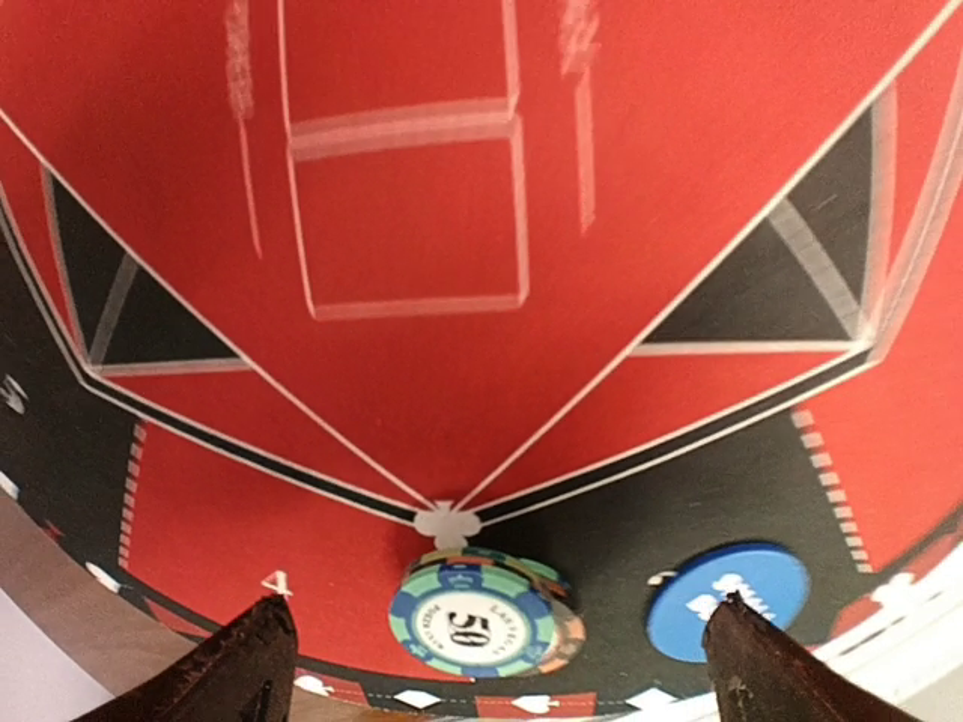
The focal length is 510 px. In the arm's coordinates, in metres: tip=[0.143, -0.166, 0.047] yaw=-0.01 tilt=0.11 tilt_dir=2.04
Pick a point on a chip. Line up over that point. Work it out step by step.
Chip: at (476, 620)
Where the gripper would land: (503, 595)
Offset right in the picture: about -0.007 m
Offset up in the picture: about -0.009 m
Picture right, in the arm's axes = (cos(yaw), sin(yaw)) = (cos(-0.01), sin(-0.01)) = (1.000, -0.010)
Picture up, in the arm's axes = (-sin(yaw), cos(yaw)) = (0.010, 1.000)
Move = offset right * picture right + offset up * picture up = -0.007 * (1.000, -0.010) + (-0.009) * (0.010, 1.000) = (-0.007, -0.009) m
Target = tip + move = (0.143, -0.166) + (-0.007, -0.009) = (0.136, -0.175) m
Length of the move = sqrt((-0.007)^2 + (-0.009)^2) = 0.011 m
Already lined up (within 0.02 m)? 0.011 < 0.02, so yes
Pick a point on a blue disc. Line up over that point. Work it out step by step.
Blue disc: at (771, 579)
Where the gripper would land: (503, 595)
Offset right in the picture: about 0.074 m
Offset up in the picture: about -0.014 m (measured parallel to the ground, though from here the point appears above the landing spot)
Picture right, in the arm's axes = (cos(yaw), sin(yaw)) = (cos(-0.01), sin(-0.01)) = (1.000, -0.010)
Picture up, in the arm's axes = (-sin(yaw), cos(yaw)) = (0.010, 1.000)
Move = offset right * picture right + offset up * picture up = 0.074 * (1.000, -0.010) + (-0.014) * (0.010, 1.000) = (0.074, -0.015) m
Target = tip + move = (0.143, -0.166) + (0.074, -0.015) = (0.217, -0.181) m
Length of the move = sqrt(0.074^2 + (-0.015)^2) = 0.076 m
Already lined up (within 0.02 m)? 0.076 >= 0.02, so no
